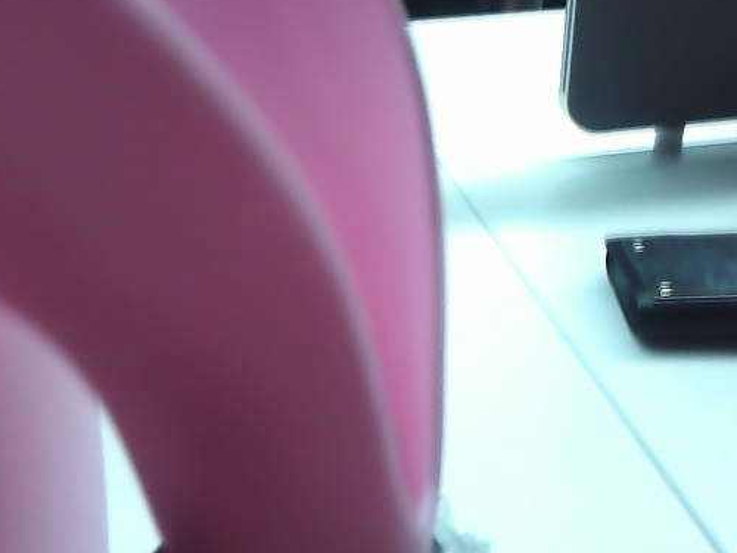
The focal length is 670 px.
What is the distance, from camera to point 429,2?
2.72 meters

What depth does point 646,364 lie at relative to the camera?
1.072ft

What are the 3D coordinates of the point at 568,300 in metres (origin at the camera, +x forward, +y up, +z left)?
(0.381, -0.013, -0.113)

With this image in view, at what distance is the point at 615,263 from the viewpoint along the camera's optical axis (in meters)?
0.37

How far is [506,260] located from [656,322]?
11.4 cm

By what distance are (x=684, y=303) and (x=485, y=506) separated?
15.2 centimetres

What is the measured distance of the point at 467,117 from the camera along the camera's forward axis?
69.6 cm

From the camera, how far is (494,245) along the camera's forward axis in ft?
1.46

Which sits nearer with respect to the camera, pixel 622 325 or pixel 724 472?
pixel 724 472

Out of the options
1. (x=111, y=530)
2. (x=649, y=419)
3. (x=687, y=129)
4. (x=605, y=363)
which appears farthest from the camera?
(x=687, y=129)

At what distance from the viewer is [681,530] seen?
0.24m

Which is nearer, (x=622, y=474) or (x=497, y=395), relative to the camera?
(x=622, y=474)

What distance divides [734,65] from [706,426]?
14.51 inches

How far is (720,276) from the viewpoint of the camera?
342 millimetres

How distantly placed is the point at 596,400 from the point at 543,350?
1.67 inches

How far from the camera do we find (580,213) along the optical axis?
1.584 feet

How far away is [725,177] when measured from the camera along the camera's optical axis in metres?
0.53

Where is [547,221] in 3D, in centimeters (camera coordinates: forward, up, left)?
(47.2, 3.8, -12.6)

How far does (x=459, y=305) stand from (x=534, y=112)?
0.39 meters

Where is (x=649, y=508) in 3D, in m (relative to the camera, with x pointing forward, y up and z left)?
(0.252, -0.086, -0.104)

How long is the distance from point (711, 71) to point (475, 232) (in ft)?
0.81

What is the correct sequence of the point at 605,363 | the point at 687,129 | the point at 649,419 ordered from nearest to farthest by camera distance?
the point at 649,419, the point at 605,363, the point at 687,129
